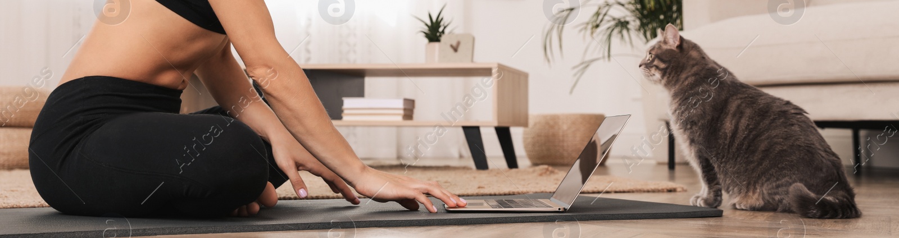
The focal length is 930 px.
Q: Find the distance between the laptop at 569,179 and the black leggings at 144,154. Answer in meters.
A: Approximately 0.81 m.
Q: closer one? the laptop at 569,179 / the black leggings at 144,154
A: Closer: the black leggings
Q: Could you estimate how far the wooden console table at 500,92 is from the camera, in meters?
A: Depth: 3.49 m.
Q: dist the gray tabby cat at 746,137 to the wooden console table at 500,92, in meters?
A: Best guess: 1.59 m.
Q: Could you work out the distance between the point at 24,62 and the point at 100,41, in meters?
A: It's about 2.53 m.
